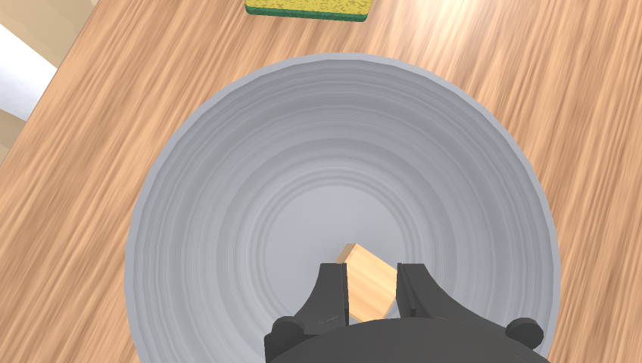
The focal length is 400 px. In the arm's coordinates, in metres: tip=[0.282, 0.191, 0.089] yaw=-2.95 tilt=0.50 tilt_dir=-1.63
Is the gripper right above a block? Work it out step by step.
Block: pixel (368, 283)
Where the gripper would land: (342, 269)
Gap right in the image ≈ 0.010 m
Gap up in the image ≈ -0.006 m
Image right, in the arm's axes = (cos(yaw), sin(yaw)) = (cos(-2.95), sin(-2.95)) = (-0.982, -0.190)
Image up, in the arm's axes = (-sin(yaw), cos(yaw)) = (0.190, -0.982)
Move = gap right × image right + gap up × image up = 0.010 × (-0.982, -0.190) + (-0.006) × (0.190, -0.982) = (-0.011, 0.004) m
Goal = tip + move = (0.282, 0.191) + (-0.011, 0.004) = (0.271, 0.195) m
Distance to move = √((-0.011)² + 0.004²) = 0.012 m
Lined up (within 0.02 m)? 0.012 < 0.02, so yes
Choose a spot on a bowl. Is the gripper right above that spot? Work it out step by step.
Bowl: pixel (326, 190)
Where the gripper would land: (342, 269)
Gap right in the image ≈ -0.004 m
Gap up in the image ≈ 0.036 m
Image right, in the arm's axes = (cos(yaw), sin(yaw)) = (cos(-2.95), sin(-2.95)) = (-0.982, -0.190)
Image up, in the arm's axes = (-sin(yaw), cos(yaw)) = (0.190, -0.982)
Move = gap right × image right + gap up × image up = -0.004 × (-0.982, -0.190) + 0.036 × (0.190, -0.982) = (0.011, -0.035) m
Goal = tip + move = (0.282, 0.191) + (0.011, -0.035) = (0.293, 0.156) m
Distance to move = √(0.011² + (-0.035)²) = 0.037 m
Lined up (within 0.02 m)? 0.037 ≥ 0.02, so no
